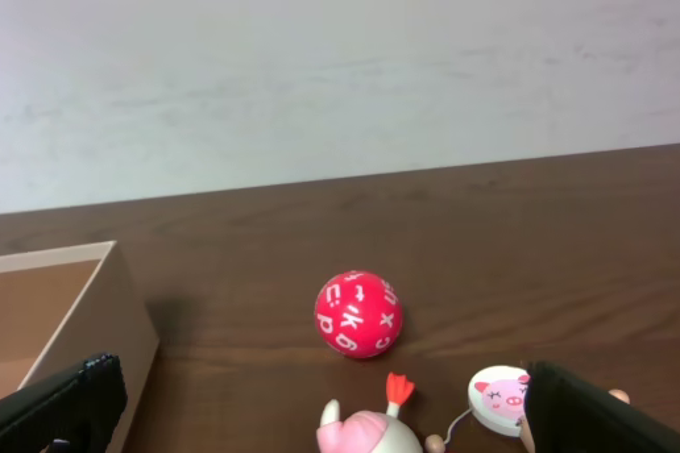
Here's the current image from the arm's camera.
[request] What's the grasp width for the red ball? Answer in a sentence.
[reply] The span of the red ball from edge to edge is 2.3 inches.
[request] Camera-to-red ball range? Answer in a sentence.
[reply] Relative to the camera, the red ball sits at a depth of 11.2 inches.
